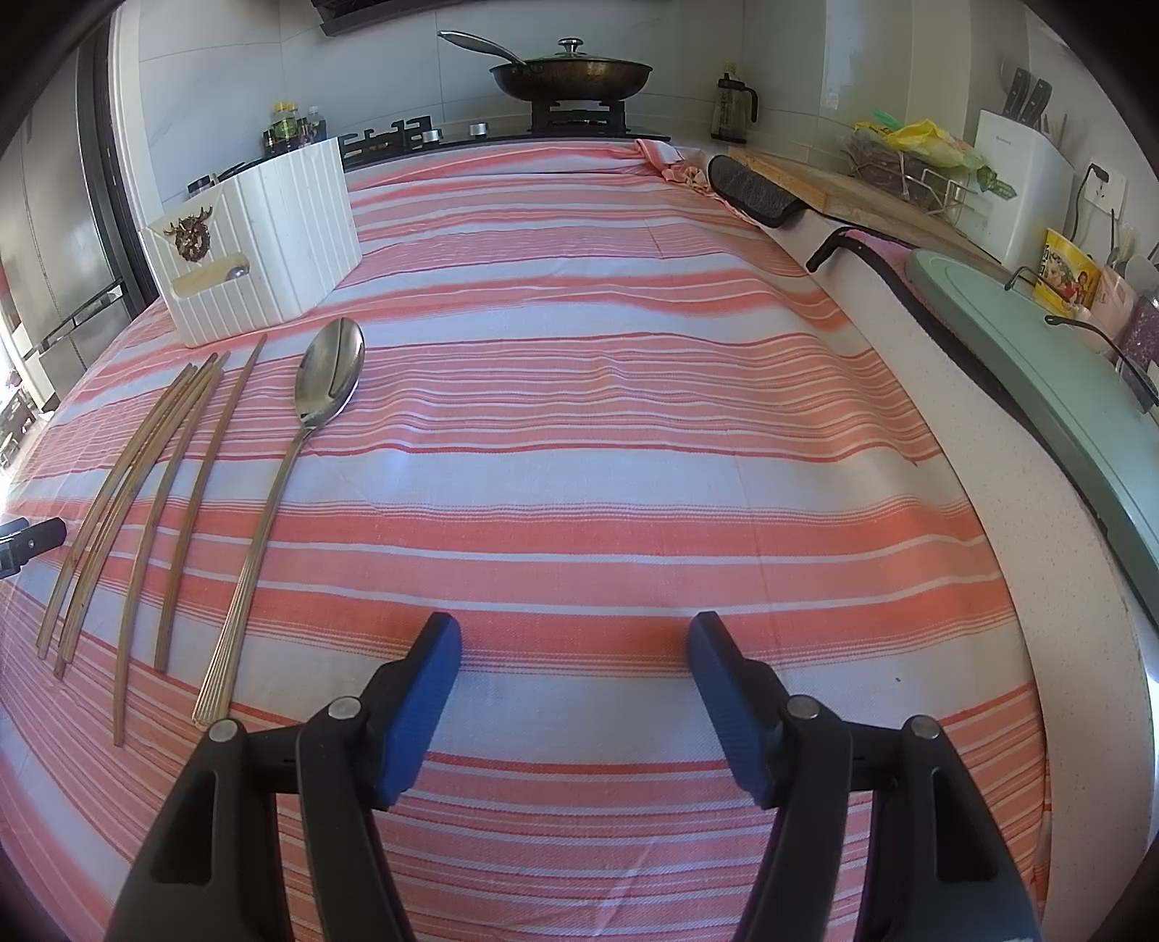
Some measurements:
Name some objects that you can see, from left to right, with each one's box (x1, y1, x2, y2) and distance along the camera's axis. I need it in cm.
- striped tablecloth: [0, 142, 1048, 942]; 18.0 cm
- white knife block: [143, 139, 361, 347]; 21.1 cm
- metal spoon: [193, 317, 364, 728]; 18.6 cm
- gas stove: [338, 101, 670, 171]; 66.1 cm

